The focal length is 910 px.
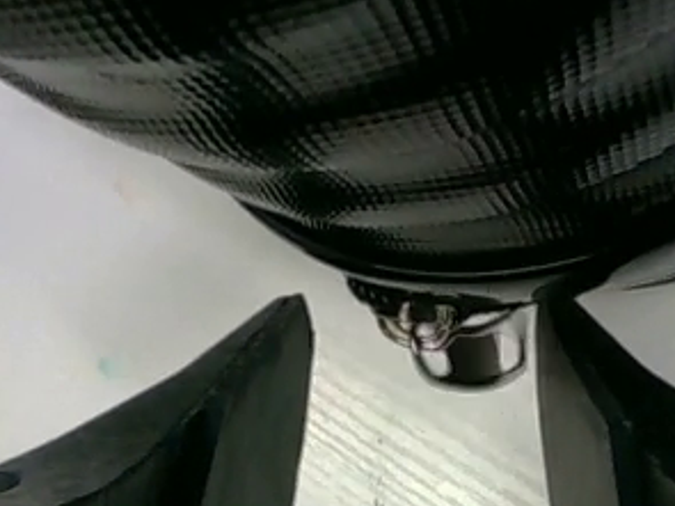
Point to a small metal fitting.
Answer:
(454, 342)

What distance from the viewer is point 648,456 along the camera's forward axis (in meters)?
0.081

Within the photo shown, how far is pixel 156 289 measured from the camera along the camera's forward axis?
29.0cm

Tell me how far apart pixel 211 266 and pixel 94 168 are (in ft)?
0.192

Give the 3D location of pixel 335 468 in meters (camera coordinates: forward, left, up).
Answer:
(0.255, 0.000, -0.059)

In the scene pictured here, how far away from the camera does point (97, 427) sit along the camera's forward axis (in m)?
0.098

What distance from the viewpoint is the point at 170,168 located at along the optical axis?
0.973 ft

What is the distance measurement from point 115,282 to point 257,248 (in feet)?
0.167

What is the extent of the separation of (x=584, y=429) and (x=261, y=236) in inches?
7.32

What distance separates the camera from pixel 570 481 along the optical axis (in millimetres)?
113

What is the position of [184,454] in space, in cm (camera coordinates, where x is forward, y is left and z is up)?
(9.0, 1.4, -1.9)

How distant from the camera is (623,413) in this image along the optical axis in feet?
0.304

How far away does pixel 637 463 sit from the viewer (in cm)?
8.0

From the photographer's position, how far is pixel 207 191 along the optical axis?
288mm
